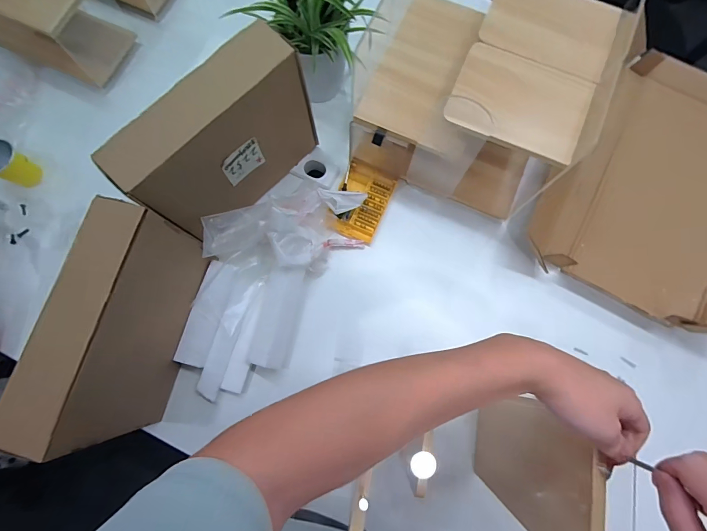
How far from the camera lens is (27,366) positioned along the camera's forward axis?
0.46 meters

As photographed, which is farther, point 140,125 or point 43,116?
point 43,116

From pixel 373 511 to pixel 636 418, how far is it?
0.53 metres

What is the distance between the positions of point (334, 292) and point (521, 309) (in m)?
0.38

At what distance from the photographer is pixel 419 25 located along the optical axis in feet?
2.29

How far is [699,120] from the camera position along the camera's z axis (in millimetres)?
828

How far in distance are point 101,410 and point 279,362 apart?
0.28 m

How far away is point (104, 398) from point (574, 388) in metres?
0.59

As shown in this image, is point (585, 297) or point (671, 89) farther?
point (671, 89)

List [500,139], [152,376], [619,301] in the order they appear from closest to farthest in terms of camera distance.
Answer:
1. [500,139]
2. [152,376]
3. [619,301]

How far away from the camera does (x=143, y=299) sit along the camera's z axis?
553 millimetres

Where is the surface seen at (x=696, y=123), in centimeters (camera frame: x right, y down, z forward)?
(78.6, -32.5, 83.2)

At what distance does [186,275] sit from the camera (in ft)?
2.15

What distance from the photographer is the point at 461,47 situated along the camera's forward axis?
665 millimetres

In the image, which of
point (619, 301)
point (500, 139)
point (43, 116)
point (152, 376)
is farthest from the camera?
point (43, 116)

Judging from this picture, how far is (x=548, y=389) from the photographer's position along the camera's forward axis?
304mm

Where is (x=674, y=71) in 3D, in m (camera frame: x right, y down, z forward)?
(0.712, -0.431, 0.805)

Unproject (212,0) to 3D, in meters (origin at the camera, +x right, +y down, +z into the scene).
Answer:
(-0.362, -0.679, 0.932)

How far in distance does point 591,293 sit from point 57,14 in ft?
3.89

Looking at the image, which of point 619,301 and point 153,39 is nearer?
point 619,301

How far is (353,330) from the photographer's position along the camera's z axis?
74.2 cm

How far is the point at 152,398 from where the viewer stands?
64.9cm

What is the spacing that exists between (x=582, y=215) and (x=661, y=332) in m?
0.27
